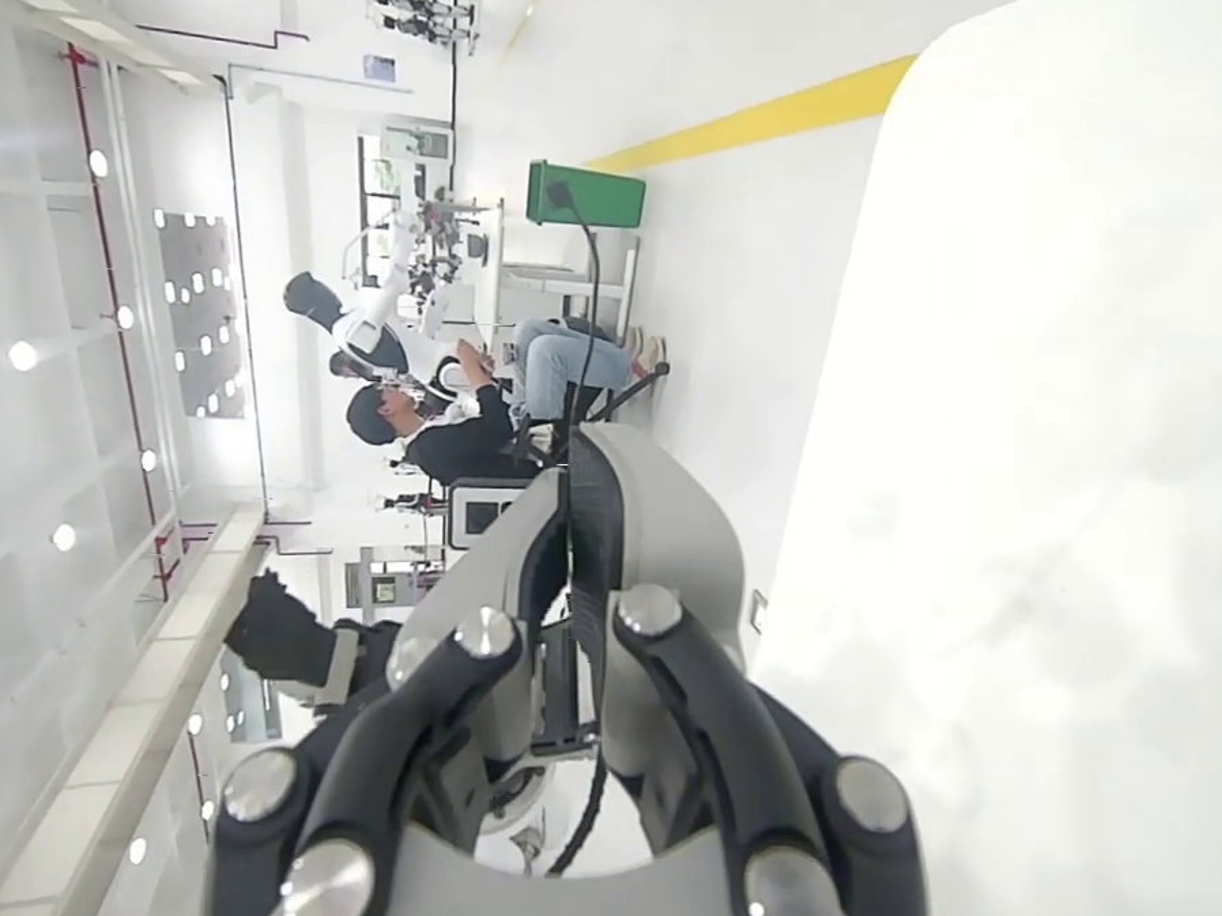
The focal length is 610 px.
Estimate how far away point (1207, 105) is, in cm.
22.9
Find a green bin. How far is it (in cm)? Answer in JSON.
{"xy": [606, 198], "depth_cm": 251.2}
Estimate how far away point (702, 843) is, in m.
0.064
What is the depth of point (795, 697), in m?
0.458
